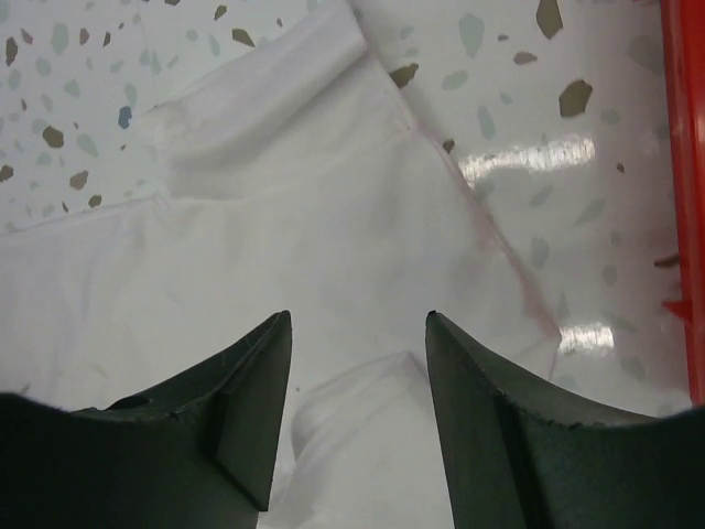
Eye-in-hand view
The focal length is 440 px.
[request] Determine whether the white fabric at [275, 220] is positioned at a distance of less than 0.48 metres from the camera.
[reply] Yes.
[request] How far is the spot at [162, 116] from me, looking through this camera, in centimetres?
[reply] 25.9 centimetres.
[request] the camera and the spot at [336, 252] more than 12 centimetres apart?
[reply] Yes.
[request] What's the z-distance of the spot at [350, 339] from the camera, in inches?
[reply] 11.0 inches.
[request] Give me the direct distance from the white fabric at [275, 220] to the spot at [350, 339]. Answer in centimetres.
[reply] 9.1 centimetres.
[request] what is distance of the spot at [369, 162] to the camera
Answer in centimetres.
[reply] 25.6 centimetres.
